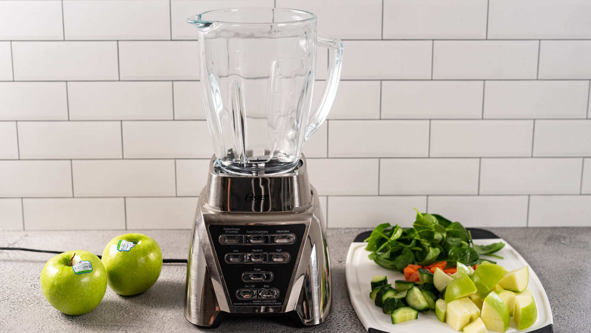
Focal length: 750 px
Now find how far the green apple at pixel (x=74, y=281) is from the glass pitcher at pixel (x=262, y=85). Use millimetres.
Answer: about 318 millimeters
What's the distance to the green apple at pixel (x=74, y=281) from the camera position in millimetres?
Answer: about 876 millimeters
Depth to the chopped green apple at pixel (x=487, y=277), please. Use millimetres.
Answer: about 882 millimeters
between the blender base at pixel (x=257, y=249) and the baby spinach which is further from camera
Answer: the baby spinach
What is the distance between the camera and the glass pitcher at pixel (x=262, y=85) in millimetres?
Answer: about 892 millimeters
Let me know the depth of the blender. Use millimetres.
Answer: about 888 millimeters
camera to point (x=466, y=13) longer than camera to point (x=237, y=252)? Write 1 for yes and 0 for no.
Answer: 1
